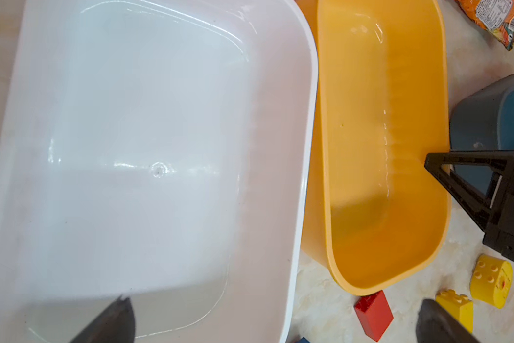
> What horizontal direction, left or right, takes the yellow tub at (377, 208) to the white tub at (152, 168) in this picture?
Left
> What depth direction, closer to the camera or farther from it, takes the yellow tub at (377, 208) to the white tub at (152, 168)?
Closer
